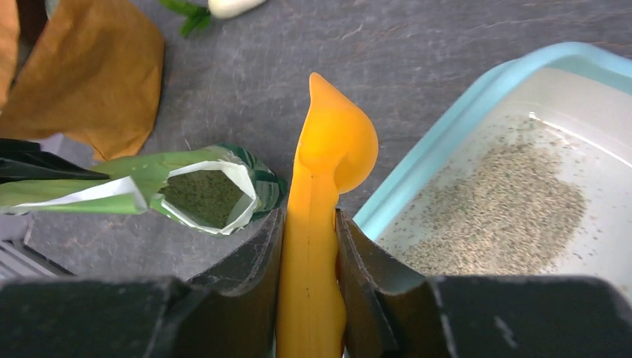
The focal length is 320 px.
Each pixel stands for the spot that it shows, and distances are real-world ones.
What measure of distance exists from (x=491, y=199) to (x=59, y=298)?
1.543ft

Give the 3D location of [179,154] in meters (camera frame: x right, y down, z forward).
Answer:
(-0.147, -0.027, 0.347)

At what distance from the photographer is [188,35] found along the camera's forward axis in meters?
0.655

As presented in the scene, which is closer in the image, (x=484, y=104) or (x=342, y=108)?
(x=342, y=108)

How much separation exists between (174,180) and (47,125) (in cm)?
33.4

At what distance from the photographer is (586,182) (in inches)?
15.50

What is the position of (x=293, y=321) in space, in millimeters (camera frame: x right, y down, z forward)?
(-7, 44, 99)

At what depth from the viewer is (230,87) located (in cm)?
59.9

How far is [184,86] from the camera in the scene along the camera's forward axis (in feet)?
2.088

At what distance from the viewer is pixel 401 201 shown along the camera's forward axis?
0.321 m

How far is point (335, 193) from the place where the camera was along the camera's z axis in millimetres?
146

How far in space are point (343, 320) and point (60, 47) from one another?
0.537 meters

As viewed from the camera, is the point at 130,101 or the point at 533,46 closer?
the point at 533,46

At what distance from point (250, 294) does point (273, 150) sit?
0.496m

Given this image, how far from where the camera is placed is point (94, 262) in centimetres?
64.5

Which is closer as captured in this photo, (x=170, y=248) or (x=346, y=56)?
(x=346, y=56)

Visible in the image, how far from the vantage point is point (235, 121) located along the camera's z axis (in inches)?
22.99

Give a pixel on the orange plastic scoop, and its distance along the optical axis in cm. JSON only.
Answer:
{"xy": [332, 145], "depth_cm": 16.7}
